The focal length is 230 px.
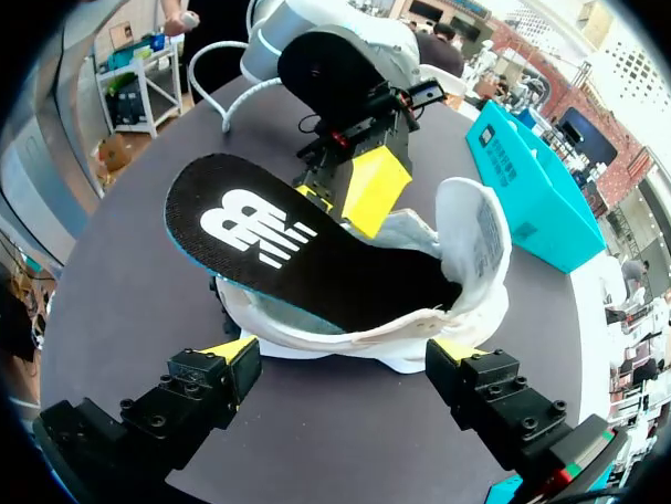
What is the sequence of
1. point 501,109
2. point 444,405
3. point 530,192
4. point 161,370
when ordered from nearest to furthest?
point 161,370
point 444,405
point 530,192
point 501,109

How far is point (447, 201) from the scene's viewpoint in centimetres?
12.7

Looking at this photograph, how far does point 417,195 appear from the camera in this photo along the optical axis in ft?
1.093

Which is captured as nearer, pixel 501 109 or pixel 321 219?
pixel 321 219

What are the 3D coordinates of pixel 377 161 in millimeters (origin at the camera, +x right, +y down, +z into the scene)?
(21, -46, 111)

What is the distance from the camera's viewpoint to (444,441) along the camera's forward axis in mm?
166

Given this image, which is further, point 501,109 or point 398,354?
point 501,109

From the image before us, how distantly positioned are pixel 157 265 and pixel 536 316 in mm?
548

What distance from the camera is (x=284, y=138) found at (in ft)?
1.108

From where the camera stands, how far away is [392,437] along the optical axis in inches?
6.55

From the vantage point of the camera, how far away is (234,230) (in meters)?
0.082

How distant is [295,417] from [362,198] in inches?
7.29

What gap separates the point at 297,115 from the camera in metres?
0.382

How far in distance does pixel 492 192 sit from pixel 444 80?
1.675 m

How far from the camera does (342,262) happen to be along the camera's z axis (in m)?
0.119

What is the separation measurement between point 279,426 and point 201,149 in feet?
1.232

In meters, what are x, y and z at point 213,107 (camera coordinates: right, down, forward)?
(-0.251, -0.295, 0.361)

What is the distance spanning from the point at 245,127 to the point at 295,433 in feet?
1.417

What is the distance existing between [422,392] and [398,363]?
2.26 inches

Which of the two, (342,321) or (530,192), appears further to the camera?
(530,192)

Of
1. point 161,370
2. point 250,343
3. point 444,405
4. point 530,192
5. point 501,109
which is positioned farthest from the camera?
point 501,109

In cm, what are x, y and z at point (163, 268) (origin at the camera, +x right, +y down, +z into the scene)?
(-18.7, 1.6, 20.1)

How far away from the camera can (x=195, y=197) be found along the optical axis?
0.073 metres
